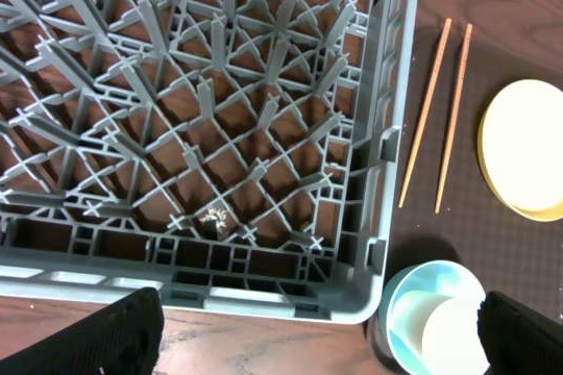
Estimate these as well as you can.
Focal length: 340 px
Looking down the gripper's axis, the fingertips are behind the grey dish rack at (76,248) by 16 cm.
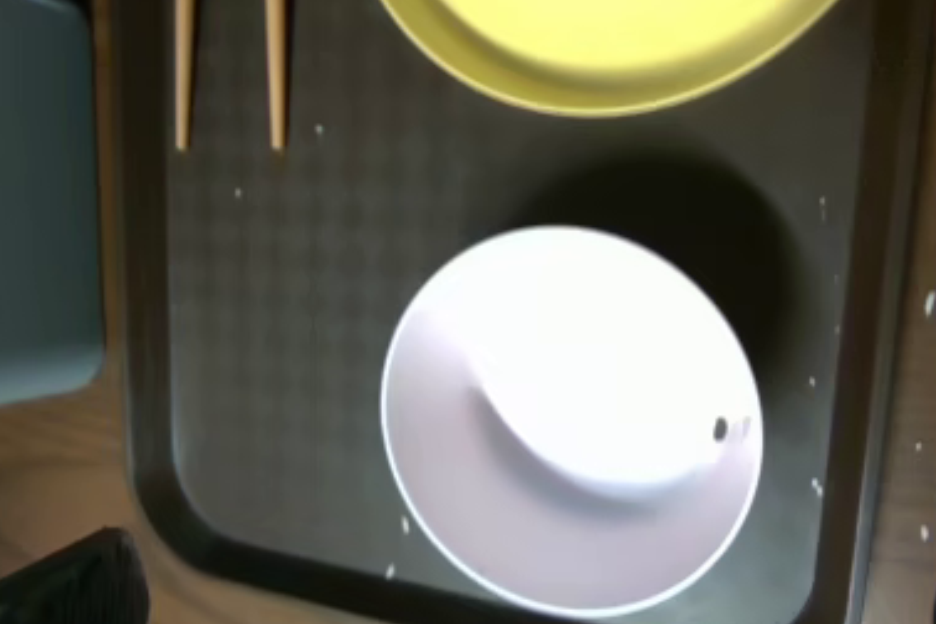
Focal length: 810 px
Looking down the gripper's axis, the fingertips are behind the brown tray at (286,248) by 23 cm.
